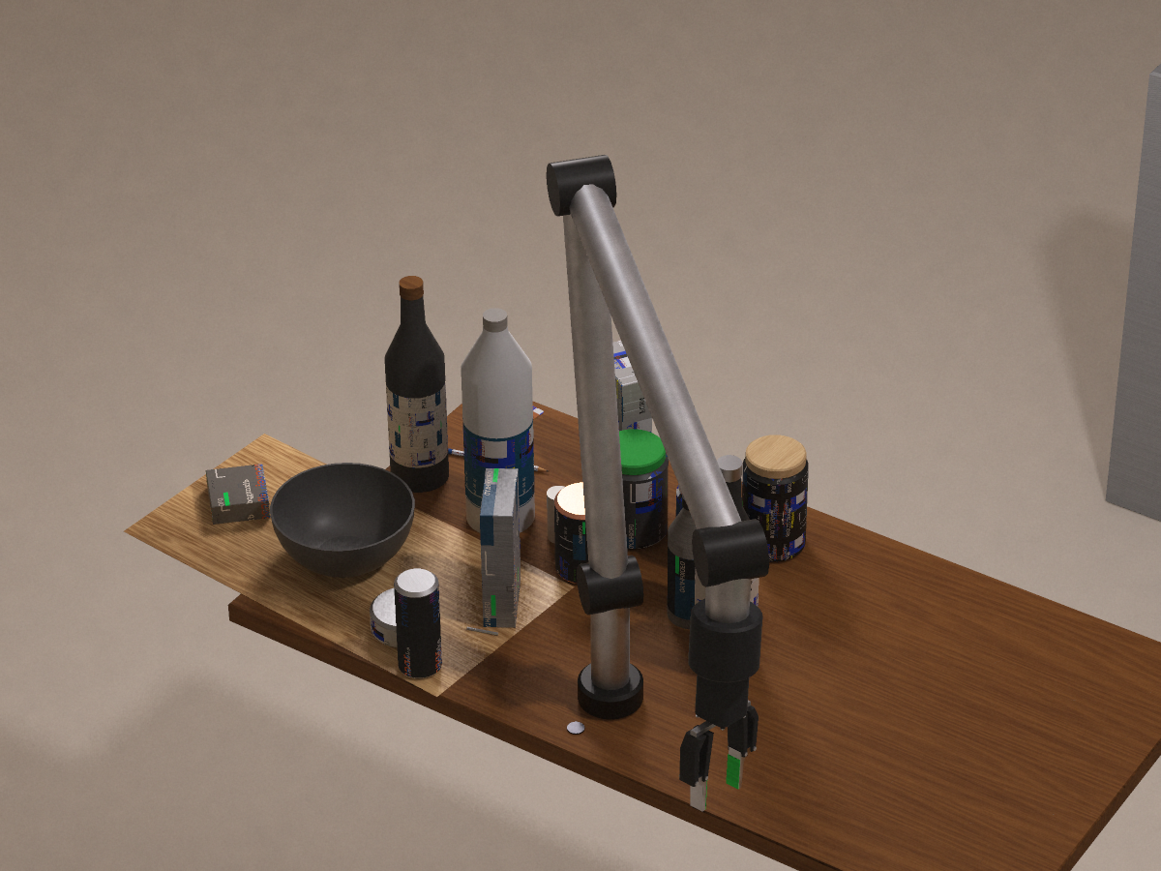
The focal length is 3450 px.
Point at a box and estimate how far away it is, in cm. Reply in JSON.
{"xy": [237, 494], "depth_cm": 440.6}
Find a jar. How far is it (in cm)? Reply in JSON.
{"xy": [777, 493], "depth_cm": 426.0}
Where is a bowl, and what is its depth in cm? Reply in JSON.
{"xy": [342, 518], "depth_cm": 438.5}
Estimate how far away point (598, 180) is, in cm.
379.2
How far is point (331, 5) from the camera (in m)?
7.234
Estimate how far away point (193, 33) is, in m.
7.144
